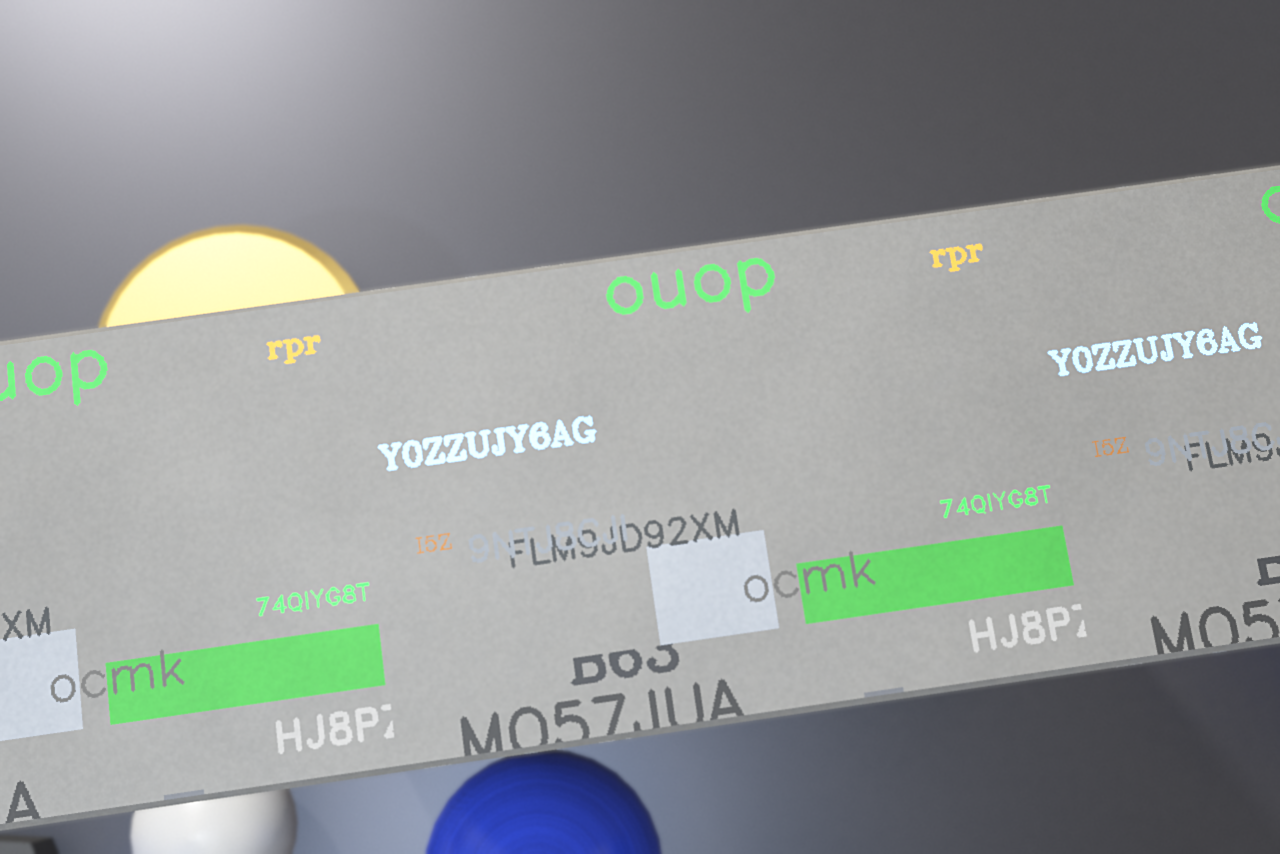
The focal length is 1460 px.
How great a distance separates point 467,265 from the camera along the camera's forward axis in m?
0.472

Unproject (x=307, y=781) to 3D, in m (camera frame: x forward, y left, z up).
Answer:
(0.170, 0.039, -0.041)

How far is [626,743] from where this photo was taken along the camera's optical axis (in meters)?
0.446

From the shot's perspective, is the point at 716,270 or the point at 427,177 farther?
the point at 427,177

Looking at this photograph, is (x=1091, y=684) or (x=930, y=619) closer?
(x=930, y=619)

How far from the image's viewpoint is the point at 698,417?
17.8cm

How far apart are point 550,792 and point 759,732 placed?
84 millimetres

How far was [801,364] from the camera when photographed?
0.179 meters

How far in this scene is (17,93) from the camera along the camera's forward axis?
482 millimetres

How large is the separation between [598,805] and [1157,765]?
0.178 m

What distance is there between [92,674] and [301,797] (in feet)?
0.939

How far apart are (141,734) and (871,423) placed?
0.308 feet

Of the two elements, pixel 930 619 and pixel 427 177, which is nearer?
pixel 930 619

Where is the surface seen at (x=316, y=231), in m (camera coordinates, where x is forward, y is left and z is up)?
(0.474, 0.105, 0.063)

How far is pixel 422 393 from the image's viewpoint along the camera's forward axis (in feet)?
0.584

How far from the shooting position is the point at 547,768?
1.301ft

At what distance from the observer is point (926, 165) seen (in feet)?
1.570

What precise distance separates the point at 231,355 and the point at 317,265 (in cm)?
26.4

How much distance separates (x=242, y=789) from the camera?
6.69 inches

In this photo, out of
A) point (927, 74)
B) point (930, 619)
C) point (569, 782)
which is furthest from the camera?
point (927, 74)

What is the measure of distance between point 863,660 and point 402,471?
59 mm

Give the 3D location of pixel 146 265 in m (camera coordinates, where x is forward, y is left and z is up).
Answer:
(0.437, 0.147, 0.048)

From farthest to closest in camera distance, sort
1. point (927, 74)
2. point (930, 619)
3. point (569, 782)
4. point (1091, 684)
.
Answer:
point (927, 74)
point (1091, 684)
point (569, 782)
point (930, 619)
